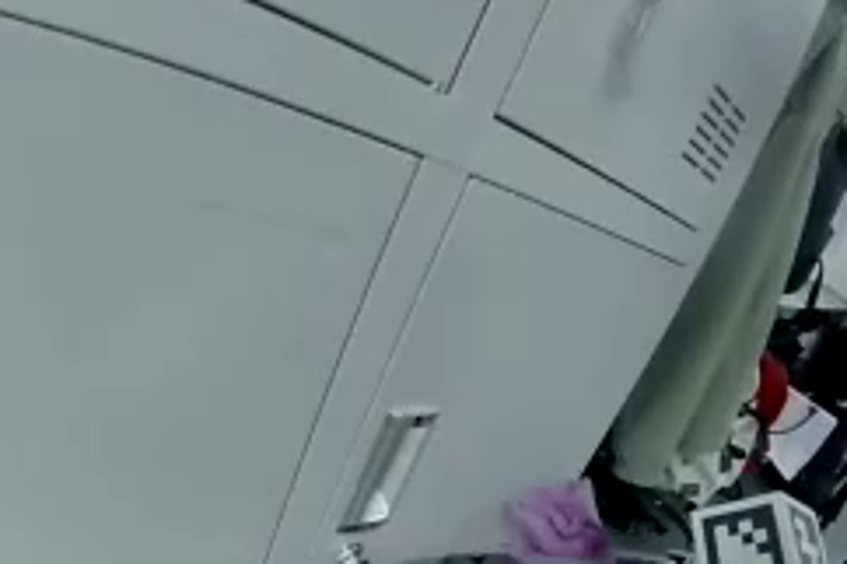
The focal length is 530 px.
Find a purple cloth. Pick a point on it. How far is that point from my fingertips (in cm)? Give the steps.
Where the fingertips would meet: at (513, 548), depth ~ 11.0 cm
Purple cloth: at (554, 520), depth ~ 41.8 cm
Ahead = object depth - fingertip depth = 41.8 - 11.0 = 30.8 cm
Right of the fingertips ~ 5.6 cm
Down from the fingertips ~ 12.5 cm
Distance = sqrt(ahead**2 + right**2 + down**2) = sqrt(30.8**2 + 5.6**2 + 12.5**2) = 33.7 cm
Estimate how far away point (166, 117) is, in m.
0.169
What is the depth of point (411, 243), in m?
0.263
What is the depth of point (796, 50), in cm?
39.7
